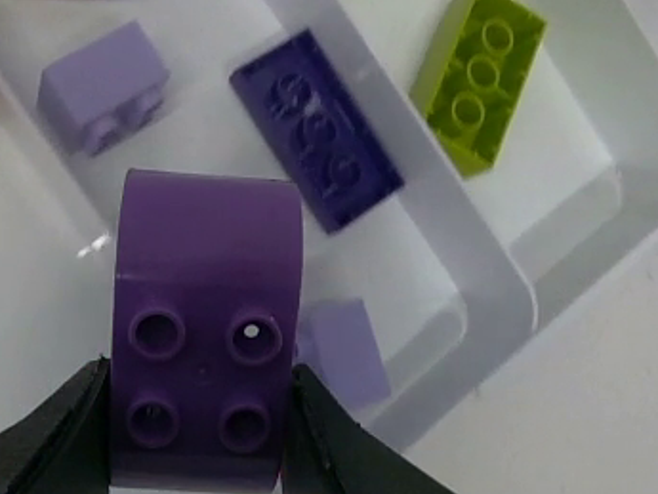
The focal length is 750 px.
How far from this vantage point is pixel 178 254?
0.124 metres

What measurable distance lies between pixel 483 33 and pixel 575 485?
17.5 centimetres

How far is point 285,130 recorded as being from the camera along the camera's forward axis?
0.830 feet

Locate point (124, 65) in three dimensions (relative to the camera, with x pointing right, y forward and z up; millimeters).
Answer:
(-59, 211, 52)

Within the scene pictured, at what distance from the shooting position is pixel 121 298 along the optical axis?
0.401 feet

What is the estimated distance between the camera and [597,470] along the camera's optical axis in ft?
1.002

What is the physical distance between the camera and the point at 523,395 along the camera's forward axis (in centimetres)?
29.5

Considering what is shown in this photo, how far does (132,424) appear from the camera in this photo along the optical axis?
4.88 inches

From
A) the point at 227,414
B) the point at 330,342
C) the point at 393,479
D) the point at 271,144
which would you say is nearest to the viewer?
the point at 393,479

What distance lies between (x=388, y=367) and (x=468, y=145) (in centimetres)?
8.4

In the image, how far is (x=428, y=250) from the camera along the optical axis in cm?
28.2

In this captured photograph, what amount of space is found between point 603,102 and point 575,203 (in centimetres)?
4.1

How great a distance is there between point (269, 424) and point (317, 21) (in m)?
0.164

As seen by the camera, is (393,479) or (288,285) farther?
(288,285)

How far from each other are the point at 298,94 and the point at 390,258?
0.220 feet

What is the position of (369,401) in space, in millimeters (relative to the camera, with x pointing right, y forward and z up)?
(12, 228, -47)

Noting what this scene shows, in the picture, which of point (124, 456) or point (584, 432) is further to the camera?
point (584, 432)

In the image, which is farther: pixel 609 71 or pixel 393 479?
pixel 609 71

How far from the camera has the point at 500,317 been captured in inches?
10.48

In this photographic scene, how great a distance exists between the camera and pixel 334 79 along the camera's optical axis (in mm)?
259

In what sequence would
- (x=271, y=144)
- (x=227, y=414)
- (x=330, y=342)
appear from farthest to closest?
1. (x=271, y=144)
2. (x=330, y=342)
3. (x=227, y=414)

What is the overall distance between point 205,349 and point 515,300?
6.18 inches

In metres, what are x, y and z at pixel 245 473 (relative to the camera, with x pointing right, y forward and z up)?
(-0.015, 0.132, -0.041)
